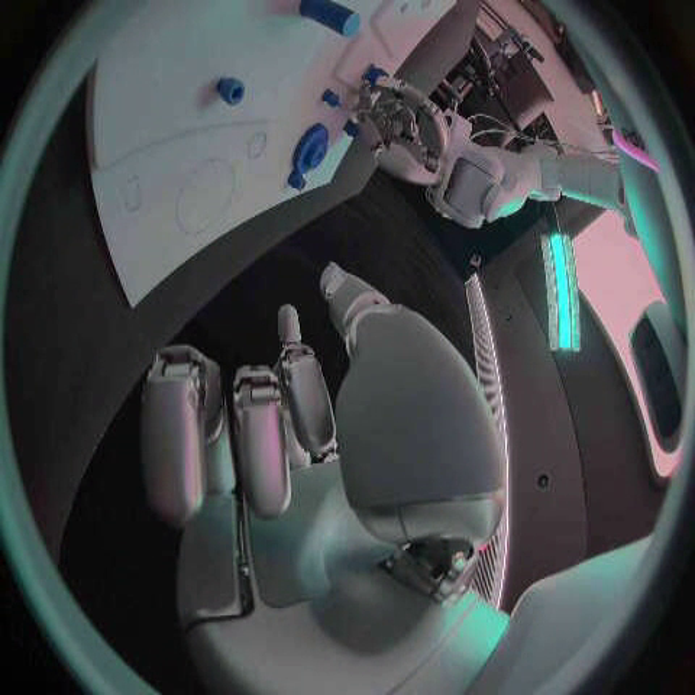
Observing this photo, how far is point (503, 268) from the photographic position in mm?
1943

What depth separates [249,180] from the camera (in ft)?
0.553

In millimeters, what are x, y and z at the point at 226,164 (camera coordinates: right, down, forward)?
(-102, -130, 125)

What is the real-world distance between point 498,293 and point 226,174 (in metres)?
2.671

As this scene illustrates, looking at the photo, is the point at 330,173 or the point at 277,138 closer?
the point at 277,138

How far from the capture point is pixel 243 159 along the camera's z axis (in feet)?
0.457

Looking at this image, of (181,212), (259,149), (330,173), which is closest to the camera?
(181,212)

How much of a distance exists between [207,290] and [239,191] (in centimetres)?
14.1

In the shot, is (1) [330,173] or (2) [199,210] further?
(1) [330,173]

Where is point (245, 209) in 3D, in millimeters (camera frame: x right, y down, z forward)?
(-119, -136, 199)

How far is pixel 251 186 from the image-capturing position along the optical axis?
17.8 cm

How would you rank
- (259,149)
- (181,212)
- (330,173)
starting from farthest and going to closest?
(330,173)
(259,149)
(181,212)

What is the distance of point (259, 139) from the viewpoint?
0.136 metres

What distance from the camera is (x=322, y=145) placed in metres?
0.208

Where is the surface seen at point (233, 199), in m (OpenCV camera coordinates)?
(-0.117, -0.128, 0.168)

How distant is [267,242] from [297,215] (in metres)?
0.091

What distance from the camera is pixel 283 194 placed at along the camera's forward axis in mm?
254

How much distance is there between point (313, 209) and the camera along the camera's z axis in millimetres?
442

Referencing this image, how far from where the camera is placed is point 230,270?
28.1 cm

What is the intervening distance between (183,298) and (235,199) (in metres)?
0.124

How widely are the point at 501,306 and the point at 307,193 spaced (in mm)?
2349

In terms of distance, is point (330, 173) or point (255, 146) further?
point (330, 173)

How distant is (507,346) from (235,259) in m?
2.149
